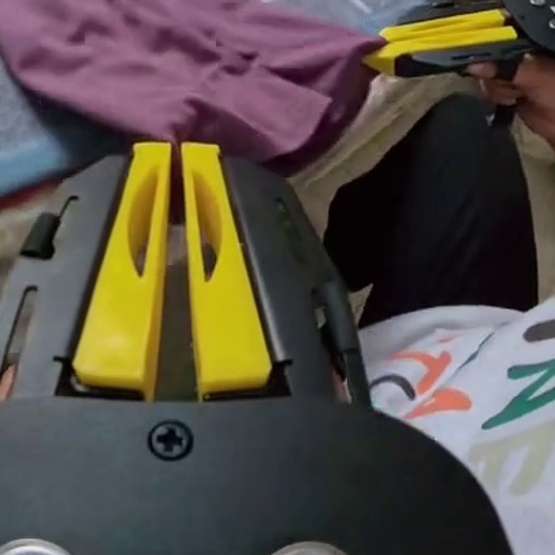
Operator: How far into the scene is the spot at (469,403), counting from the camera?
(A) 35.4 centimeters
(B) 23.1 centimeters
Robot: B
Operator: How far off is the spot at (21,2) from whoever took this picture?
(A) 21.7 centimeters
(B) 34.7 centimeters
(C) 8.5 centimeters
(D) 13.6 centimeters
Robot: A
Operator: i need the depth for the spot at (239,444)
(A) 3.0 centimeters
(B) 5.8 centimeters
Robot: B
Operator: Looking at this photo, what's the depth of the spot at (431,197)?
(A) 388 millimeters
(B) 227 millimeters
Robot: A
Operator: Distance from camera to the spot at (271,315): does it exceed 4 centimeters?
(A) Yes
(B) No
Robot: A
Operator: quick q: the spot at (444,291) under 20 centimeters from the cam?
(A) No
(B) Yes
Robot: A
